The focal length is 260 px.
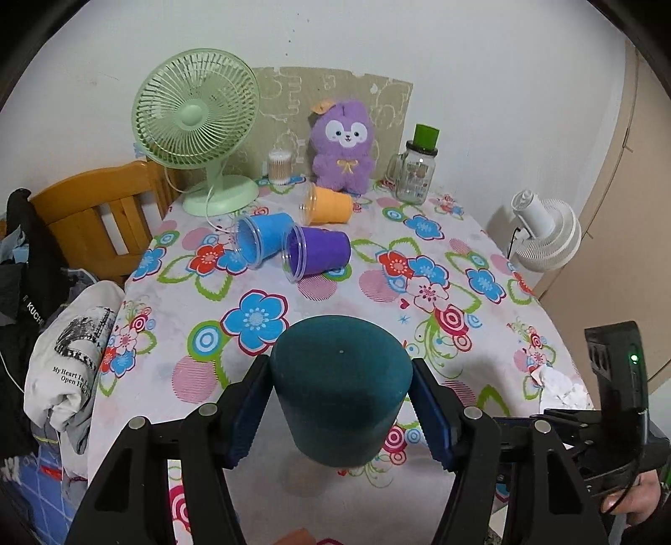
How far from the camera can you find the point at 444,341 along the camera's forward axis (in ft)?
1.016

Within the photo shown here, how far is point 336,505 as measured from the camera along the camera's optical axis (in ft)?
0.564

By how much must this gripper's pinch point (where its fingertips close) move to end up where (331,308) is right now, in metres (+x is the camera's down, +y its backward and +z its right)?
(-0.014, -0.196, -0.008)

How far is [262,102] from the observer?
0.445 m

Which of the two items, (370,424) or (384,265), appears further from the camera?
(384,265)

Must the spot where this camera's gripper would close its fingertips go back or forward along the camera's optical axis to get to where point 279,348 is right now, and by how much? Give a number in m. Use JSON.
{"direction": "back", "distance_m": 0.029}

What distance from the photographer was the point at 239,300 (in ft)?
1.049

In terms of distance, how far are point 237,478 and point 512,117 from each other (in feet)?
3.331

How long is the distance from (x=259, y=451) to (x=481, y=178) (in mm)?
893

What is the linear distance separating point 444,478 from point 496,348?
195 millimetres

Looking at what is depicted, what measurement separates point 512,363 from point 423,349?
142 millimetres

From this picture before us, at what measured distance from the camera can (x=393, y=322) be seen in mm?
323

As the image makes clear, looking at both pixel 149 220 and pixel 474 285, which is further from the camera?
pixel 149 220

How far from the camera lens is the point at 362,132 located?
48.2 cm

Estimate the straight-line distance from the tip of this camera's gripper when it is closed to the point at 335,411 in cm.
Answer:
4.6

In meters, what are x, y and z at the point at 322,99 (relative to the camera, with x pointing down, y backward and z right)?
(-0.440, -0.466, -0.034)

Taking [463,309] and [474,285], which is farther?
[474,285]

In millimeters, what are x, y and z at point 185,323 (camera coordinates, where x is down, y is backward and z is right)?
(39, -285, -192)

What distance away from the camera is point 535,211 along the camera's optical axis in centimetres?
59.0

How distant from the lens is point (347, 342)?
102 mm

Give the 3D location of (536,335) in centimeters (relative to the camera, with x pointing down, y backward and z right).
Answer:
(7.1, -32.9, 32.7)

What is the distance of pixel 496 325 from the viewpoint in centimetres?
33.6

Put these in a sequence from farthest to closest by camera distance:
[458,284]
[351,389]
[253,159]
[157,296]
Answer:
1. [253,159]
2. [458,284]
3. [157,296]
4. [351,389]

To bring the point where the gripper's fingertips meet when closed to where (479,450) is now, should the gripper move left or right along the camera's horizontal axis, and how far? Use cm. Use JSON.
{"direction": "right", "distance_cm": 4.1}

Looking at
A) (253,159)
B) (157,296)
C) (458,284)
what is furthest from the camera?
(253,159)

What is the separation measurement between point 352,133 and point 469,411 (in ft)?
1.814

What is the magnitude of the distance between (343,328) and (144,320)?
1.018 feet
